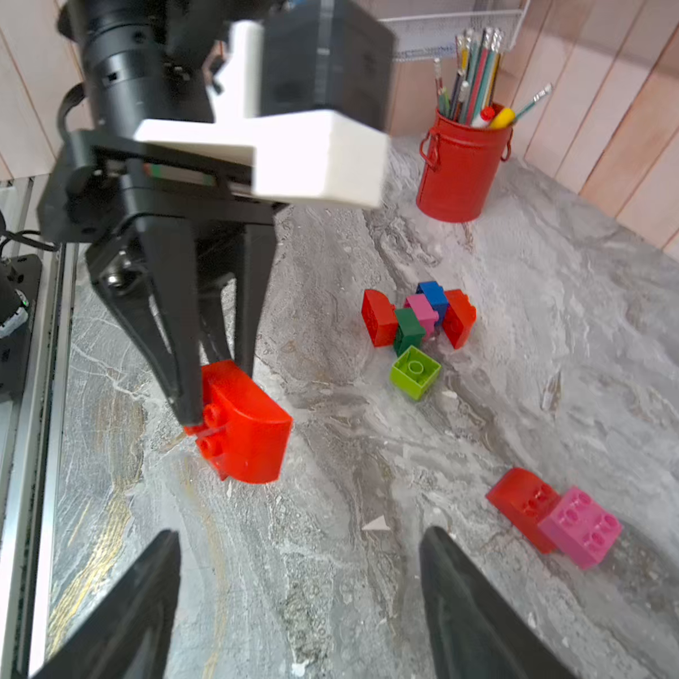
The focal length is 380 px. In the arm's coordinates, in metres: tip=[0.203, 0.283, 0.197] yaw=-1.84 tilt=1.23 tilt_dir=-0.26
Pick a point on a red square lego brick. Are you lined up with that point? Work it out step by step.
Red square lego brick: at (523, 496)
Spot straight below the gripper: (309, 652)
Gap right in the picture ~ 0.152 m
Gap up in the picture ~ 0.081 m
Picture right, in the arm's axes = (cos(yaw), sin(yaw)) = (cos(-1.84), sin(-1.84)) = (-0.266, -0.964)
Picture up, in the arm's axes = (-sin(yaw), cos(yaw)) = (0.964, -0.266)
Move = gap right * picture right + gap up * picture up = 0.152 * (-0.266, -0.964) + 0.081 * (0.964, -0.266) = (0.038, -0.168) m
Target = tip + move = (0.203, 0.283) + (0.038, -0.168) = (0.241, 0.115) m
Distance to move = sqrt(0.038**2 + (-0.168)**2) = 0.172 m
Lined up (within 0.02 m)? 0.172 >= 0.02, so no
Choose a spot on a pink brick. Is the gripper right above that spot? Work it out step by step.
Pink brick: at (579, 527)
Spot straight below the gripper: (309, 652)
Gap right in the picture ~ 0.170 m
Gap up in the picture ~ 0.056 m
Picture right, in the arm's axes = (cos(yaw), sin(yaw)) = (cos(-1.84), sin(-1.84)) = (-0.266, -0.964)
Picture up, in the arm's axes = (-sin(yaw), cos(yaw)) = (0.964, -0.266)
Move = gap right * picture right + gap up * picture up = 0.170 * (-0.266, -0.964) + 0.056 * (0.964, -0.266) = (0.009, -0.179) m
Target = tip + move = (0.203, 0.283) + (0.009, -0.179) = (0.212, 0.104) m
Distance to move = sqrt(0.009**2 + (-0.179)**2) = 0.179 m
Lined up (within 0.02 m)? 0.179 >= 0.02, so no
